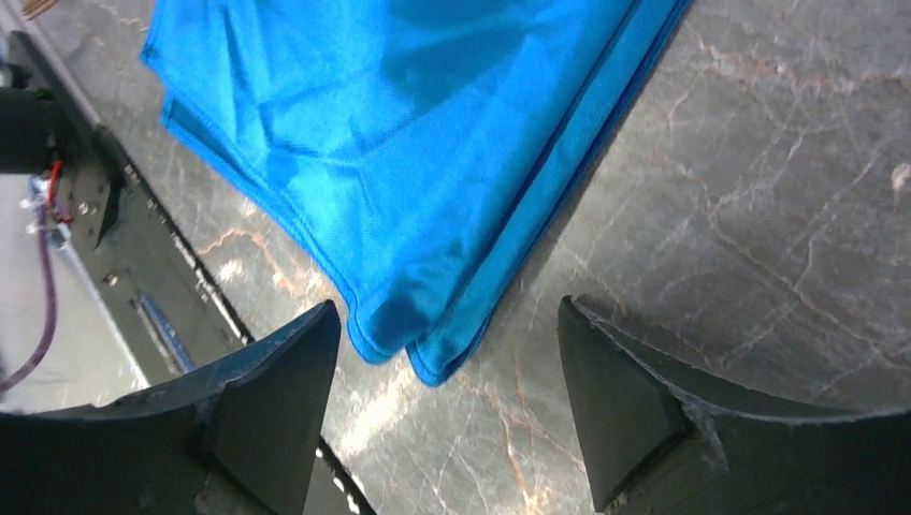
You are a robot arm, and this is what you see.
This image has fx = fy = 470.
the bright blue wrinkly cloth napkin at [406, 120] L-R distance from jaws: 1.5 centimetres to the left.
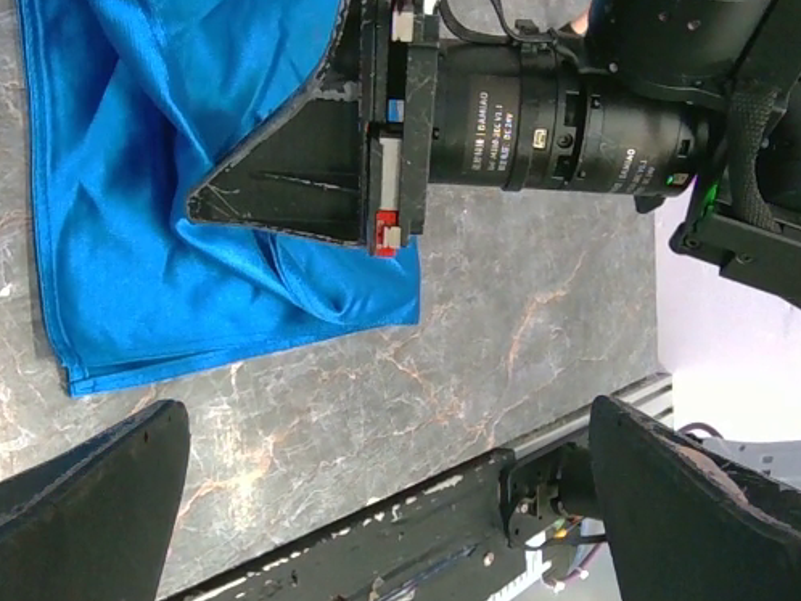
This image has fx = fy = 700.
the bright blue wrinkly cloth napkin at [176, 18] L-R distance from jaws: 10.4 centimetres to the left.
